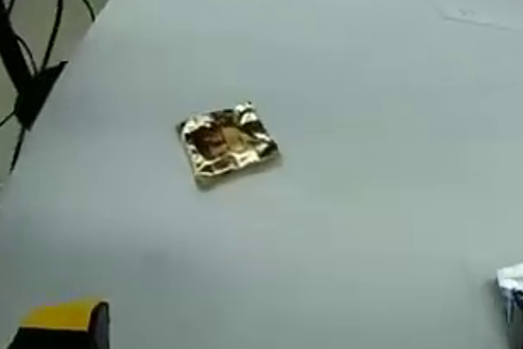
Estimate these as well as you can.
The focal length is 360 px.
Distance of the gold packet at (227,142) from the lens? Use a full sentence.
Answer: The camera is separated from the gold packet at (227,142) by 26.0 cm.
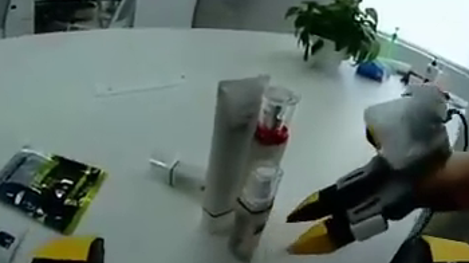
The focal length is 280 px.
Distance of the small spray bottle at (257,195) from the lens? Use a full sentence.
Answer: The camera is separated from the small spray bottle at (257,195) by 24.6 cm.
